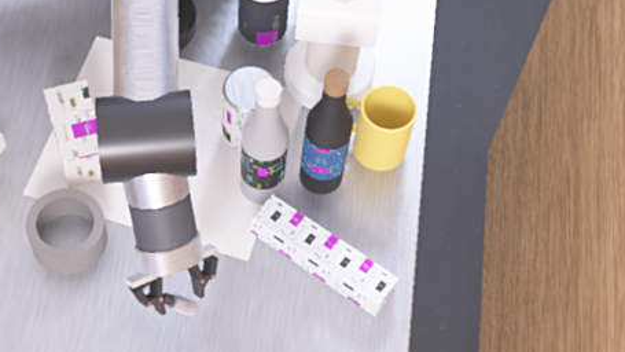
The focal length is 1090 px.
> Kindly provide the distance between the can seen at (x=264, y=2) and the bottle seen at (x=327, y=136).
26 cm.
> How far off is the box seen at (x=74, y=131) from whoever took this picture?
143 cm.
> Measure the straight-line distance from pixel (x=423, y=314) to the box seen at (x=74, y=131).
102 cm.
> From the viewpoint of this shot, is the bottle seen at (x=327, y=136) under 300 cm away? Answer yes or no.
Yes.
> Pixel (x=212, y=268) or the mug seen at (x=385, y=114): which one is nearer the camera?
Pixel (x=212, y=268).
